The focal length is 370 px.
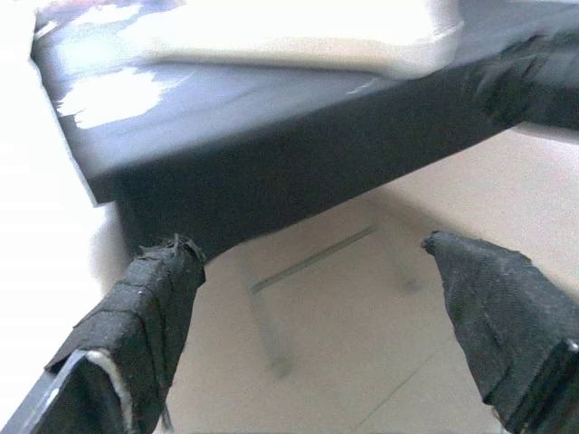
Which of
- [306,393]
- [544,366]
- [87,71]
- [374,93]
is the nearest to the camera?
[544,366]

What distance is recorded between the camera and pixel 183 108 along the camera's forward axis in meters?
0.344

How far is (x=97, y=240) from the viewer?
0.267 metres

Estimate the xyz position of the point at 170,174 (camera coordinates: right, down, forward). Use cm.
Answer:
(-9.3, -3.3, 28.5)

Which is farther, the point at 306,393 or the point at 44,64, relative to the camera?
the point at 306,393

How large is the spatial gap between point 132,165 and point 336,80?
0.216 meters

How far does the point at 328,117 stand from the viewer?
1.115 ft

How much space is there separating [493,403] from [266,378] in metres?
0.833

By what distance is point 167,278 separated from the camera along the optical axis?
7.9 centimetres

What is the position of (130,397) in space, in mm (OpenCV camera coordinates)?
(-28, 32, 64)

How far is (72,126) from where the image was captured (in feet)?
1.084

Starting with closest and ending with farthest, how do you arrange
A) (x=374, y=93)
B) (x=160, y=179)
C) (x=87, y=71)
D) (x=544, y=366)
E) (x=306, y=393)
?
(x=544, y=366), (x=160, y=179), (x=374, y=93), (x=87, y=71), (x=306, y=393)

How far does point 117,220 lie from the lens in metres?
0.272

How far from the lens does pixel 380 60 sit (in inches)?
14.57

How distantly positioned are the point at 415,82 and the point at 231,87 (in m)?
0.188

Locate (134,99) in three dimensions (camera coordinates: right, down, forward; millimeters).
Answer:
(-157, -120, 369)

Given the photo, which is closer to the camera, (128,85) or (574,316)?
(574,316)

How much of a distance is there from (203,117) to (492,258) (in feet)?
0.957

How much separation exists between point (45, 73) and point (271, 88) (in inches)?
12.15

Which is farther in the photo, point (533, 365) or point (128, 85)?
point (128, 85)

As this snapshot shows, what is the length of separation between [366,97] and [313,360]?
0.675 m

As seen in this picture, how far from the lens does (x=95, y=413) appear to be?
0.061m

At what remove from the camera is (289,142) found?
32.9 centimetres
